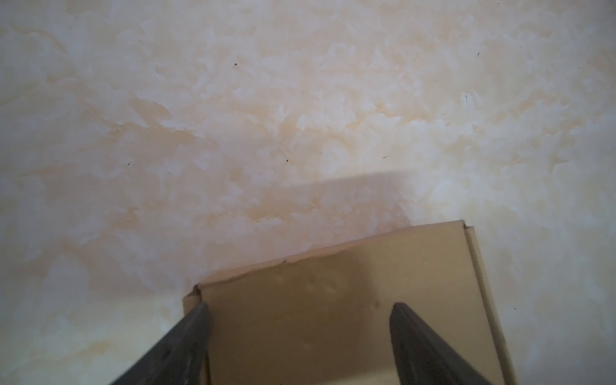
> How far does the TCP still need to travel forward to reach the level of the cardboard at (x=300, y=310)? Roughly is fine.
Around 7 millimeters.
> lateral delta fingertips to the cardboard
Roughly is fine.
Right by 1 millimeter.
